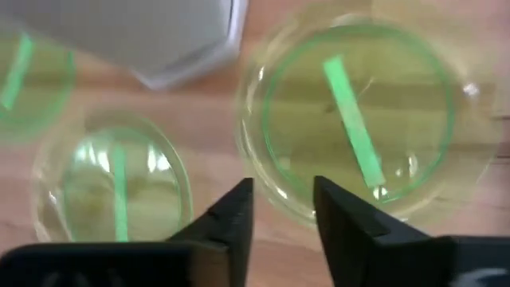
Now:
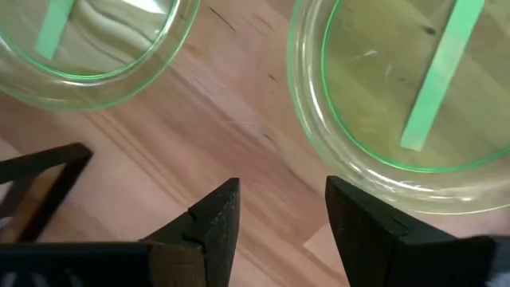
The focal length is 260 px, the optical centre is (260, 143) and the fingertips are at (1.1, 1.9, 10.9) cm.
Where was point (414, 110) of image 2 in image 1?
[359, 160]
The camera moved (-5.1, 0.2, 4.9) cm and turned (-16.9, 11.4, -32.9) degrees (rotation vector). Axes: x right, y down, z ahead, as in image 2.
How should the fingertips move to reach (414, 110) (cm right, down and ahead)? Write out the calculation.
Match in image 1: (359, 160)
Lens distortion: small
With the camera's turn undone = (359, 160) rotated by (16.9, -11.4, 32.9) degrees = (303, 122)
Disparity in x = 303 − 414 = -111 px
Pixels from centre = 303 − 260 = 43 px
Depth = (focal length × move right − pixels from centre × move ahead) / disparity = (260 × (-5.1) − 43 × 4.9) / (-111) = (-1326 − 210.7) / (-111) = -1536.7 / (-111) = 13.8 cm
Right of the camera = (x − centre x) × depth / focal length = (414 − 260) × 13.8 / 260 = 8.2 cm
Down from the camera = (y − centre y) × depth / focal length = (110 − 143) × 13.8 / 260 = -1.8 cm
From the fingertips = (right, down, depth) − fingertips = (8.2, -1.8, 13.8) − (1.1, 1.9, 10.9) = (7.1, -3.7, 2.9) cm
Is that point where the fingertips would close? no
